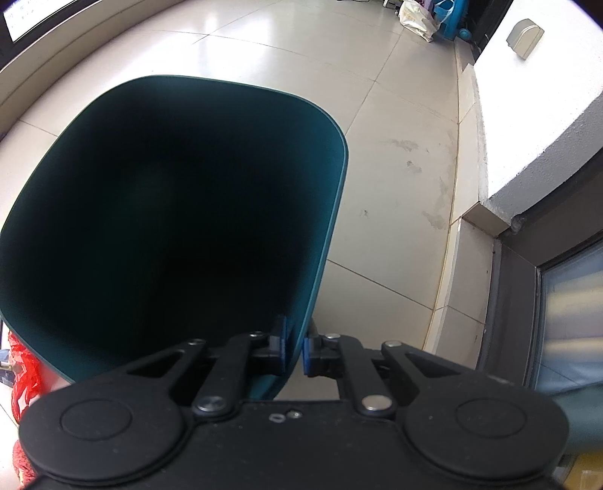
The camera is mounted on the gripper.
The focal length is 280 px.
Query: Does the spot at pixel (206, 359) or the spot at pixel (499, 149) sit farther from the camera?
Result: the spot at pixel (499, 149)
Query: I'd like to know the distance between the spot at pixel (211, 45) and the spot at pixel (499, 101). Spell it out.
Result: thirty-one inches
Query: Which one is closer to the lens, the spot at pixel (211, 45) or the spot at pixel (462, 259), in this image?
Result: the spot at pixel (462, 259)
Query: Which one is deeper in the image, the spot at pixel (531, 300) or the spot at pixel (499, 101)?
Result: the spot at pixel (499, 101)
